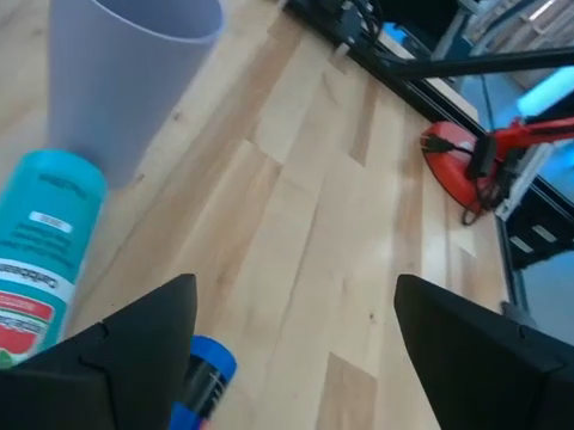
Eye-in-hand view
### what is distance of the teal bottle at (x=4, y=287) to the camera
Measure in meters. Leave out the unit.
0.150

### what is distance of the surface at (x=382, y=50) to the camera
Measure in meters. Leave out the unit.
0.603

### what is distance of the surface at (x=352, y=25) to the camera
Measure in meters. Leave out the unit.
0.558

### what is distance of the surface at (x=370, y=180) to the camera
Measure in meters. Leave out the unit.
0.431

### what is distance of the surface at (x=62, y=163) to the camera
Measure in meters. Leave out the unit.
0.191

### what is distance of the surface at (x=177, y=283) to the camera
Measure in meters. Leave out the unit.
0.094

